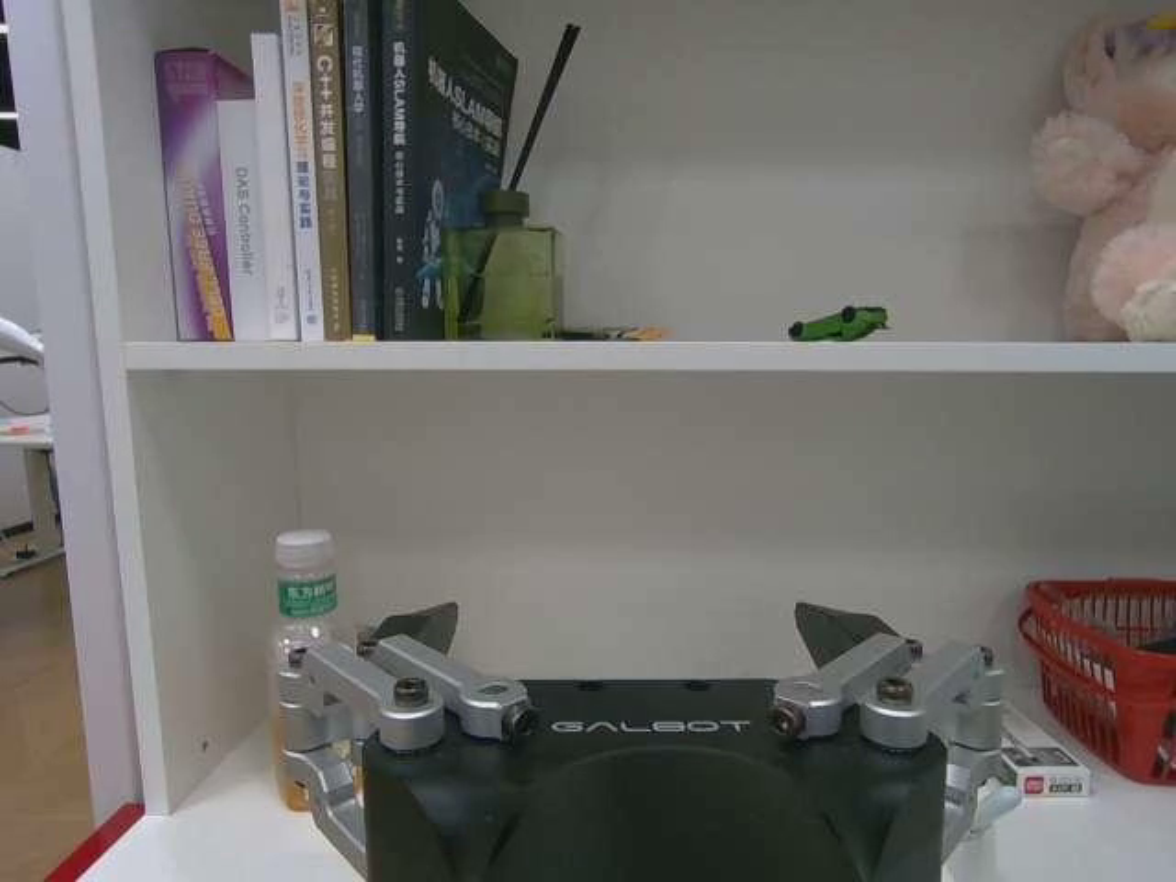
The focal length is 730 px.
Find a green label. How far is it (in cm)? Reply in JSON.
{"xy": [300, 598], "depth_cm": 52.8}
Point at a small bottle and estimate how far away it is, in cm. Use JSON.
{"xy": [504, 265], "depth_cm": 57.4}
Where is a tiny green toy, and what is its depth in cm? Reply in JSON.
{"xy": [855, 322], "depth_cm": 58.0}
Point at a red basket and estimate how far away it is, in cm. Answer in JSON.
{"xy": [1108, 689], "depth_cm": 57.4}
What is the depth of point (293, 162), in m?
0.509
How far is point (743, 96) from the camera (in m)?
0.665
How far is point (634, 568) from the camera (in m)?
0.737
